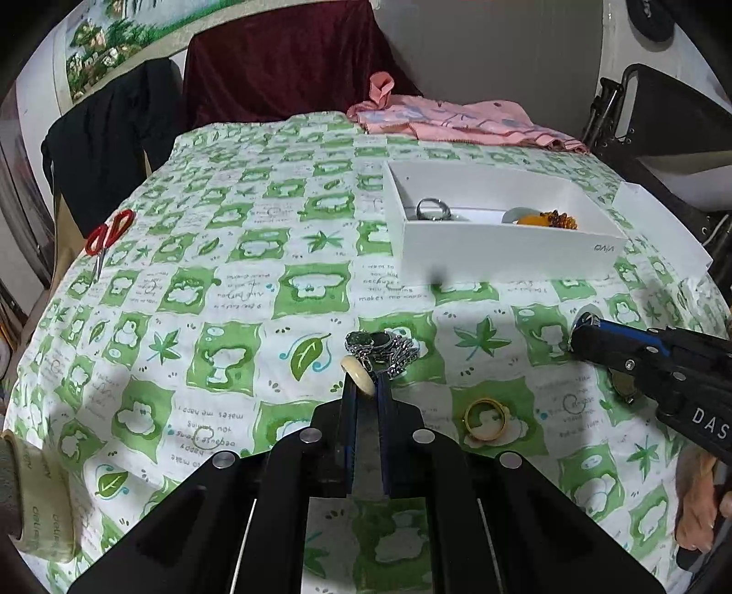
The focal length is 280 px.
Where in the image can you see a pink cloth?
[457, 121]

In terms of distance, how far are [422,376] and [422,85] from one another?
81.1 centimetres

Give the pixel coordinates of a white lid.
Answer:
[659, 228]

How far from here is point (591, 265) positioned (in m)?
0.162

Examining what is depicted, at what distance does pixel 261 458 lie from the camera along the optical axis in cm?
7.3

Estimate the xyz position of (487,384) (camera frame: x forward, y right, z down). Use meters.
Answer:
(0.126, 0.059, 0.036)

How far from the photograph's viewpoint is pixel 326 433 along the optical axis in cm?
8.2

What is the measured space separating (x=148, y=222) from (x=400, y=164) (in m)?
0.288

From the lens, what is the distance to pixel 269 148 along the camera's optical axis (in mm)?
353

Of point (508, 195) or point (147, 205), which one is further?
point (147, 205)

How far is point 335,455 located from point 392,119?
49.4 cm

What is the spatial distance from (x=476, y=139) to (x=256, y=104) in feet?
1.488

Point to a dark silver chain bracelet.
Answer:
[384,349]

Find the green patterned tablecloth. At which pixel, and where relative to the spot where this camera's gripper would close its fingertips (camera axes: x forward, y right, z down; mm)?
(228, 273), offset (47, -96, -61)

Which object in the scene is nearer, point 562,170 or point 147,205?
point 147,205

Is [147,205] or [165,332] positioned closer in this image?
[165,332]

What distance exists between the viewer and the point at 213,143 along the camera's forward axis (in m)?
0.421

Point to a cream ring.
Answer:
(358,374)

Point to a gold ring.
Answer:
(484, 418)

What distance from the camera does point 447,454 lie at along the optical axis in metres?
0.068

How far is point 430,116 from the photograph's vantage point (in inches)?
15.92

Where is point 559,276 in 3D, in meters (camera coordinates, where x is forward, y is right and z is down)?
(0.170, 0.139, -0.026)

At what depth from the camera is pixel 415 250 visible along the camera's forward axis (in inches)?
5.91
